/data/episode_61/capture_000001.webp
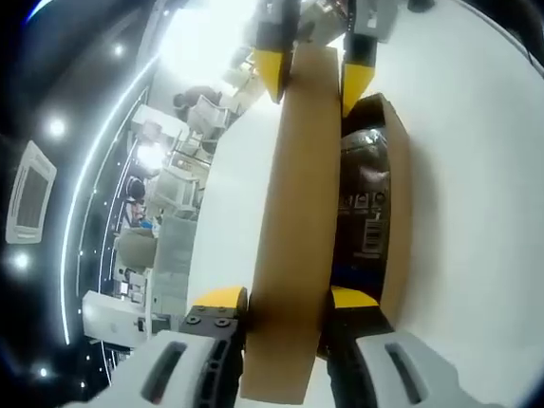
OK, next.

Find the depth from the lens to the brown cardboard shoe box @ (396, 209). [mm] 159 millimetres
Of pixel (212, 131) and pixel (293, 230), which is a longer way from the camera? pixel (212, 131)
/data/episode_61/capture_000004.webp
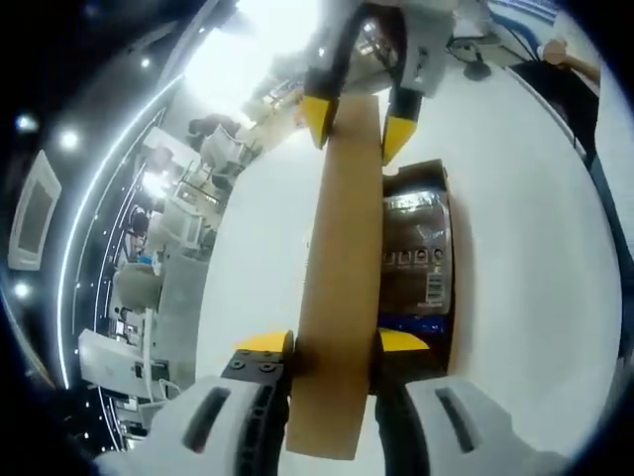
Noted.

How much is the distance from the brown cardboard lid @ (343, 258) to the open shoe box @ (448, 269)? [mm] 159 millimetres
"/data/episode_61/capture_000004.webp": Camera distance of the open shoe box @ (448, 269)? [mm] 209 millimetres
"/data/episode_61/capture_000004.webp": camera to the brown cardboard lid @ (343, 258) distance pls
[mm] 116 millimetres
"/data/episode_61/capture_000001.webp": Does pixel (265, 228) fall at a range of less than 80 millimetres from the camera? no
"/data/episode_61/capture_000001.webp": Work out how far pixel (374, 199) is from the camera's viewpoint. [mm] 189 millimetres
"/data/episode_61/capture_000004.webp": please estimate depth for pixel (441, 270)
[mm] 214 millimetres
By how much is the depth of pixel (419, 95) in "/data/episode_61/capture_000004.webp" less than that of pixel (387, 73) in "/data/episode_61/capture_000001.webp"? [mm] 166 millimetres
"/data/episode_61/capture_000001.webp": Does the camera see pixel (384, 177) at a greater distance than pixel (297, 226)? yes
